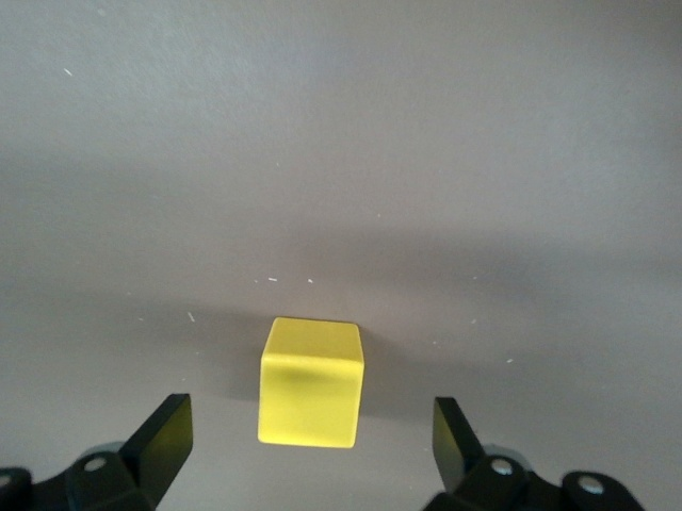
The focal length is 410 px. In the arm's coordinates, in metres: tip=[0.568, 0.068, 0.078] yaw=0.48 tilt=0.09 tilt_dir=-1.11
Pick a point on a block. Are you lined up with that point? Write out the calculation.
Block: at (310, 383)
Going straight down, the gripper lands at: (320, 363)
Offset right in the image ≈ -0.005 m
Offset up in the image ≈ -0.010 m
Image right, in the arm's axes = (cos(yaw), sin(yaw)) = (cos(0.48), sin(0.48)) = (0.887, 0.462)
Image up, in the arm's axes = (-sin(yaw), cos(yaw)) = (-0.462, 0.887)
Move = offset right * image right + offset up * image up = -0.005 * (0.887, 0.462) + (-0.010) * (-0.462, 0.887) = (0.000, -0.011) m
Goal = tip + move = (0.568, 0.068) + (0.000, -0.011) = (0.568, 0.057) m
Distance to move = sqrt(0.000^2 + (-0.011)^2) = 0.011 m
Lined up (within 0.02 m)? 0.011 < 0.02, so yes
